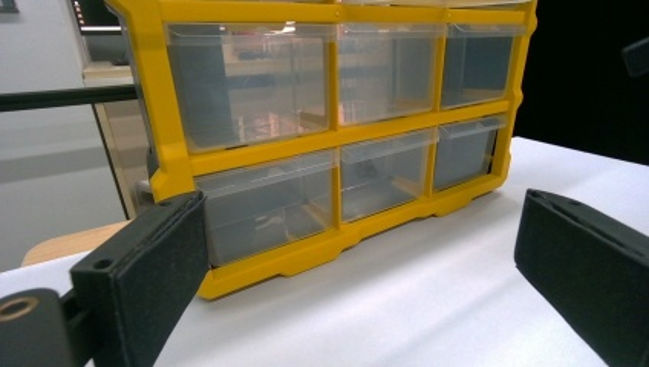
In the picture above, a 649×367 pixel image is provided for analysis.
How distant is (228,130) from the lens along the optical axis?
23.2 cm

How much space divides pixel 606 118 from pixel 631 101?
6.1cm

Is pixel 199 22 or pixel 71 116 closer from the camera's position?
pixel 199 22

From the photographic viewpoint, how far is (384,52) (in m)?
0.283

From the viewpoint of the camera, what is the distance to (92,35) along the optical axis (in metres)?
1.363

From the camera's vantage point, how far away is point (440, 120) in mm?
335

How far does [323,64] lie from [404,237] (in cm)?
19.2

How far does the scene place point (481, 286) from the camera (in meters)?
0.271

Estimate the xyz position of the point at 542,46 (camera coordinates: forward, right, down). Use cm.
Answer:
(97.8, 65.2, -40.7)

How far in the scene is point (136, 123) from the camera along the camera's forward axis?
3.923 feet

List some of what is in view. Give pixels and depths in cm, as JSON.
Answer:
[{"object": "cabinet", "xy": [329, 130], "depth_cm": 27.5}]

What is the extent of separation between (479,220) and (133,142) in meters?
1.220

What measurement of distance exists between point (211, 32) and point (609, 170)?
590mm

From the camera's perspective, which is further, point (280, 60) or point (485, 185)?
point (485, 185)

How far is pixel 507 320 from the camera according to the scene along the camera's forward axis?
238 mm

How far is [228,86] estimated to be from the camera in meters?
0.223

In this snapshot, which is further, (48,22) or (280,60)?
(48,22)

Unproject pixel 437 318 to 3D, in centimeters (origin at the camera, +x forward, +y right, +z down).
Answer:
(24.2, 8.3, 10.0)
